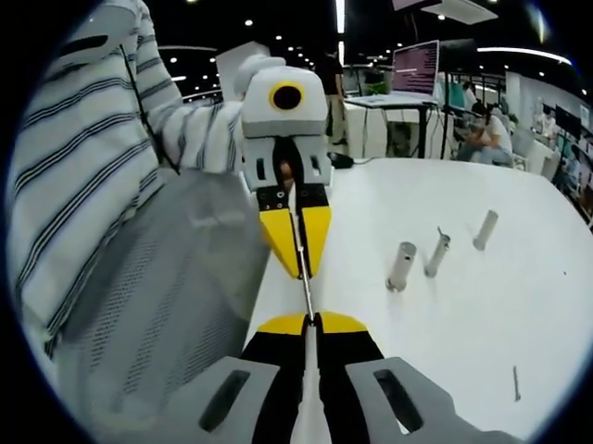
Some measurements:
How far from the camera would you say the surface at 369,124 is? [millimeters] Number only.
1664
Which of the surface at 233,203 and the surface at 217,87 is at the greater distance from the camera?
surface at 217,87
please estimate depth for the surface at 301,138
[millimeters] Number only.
167
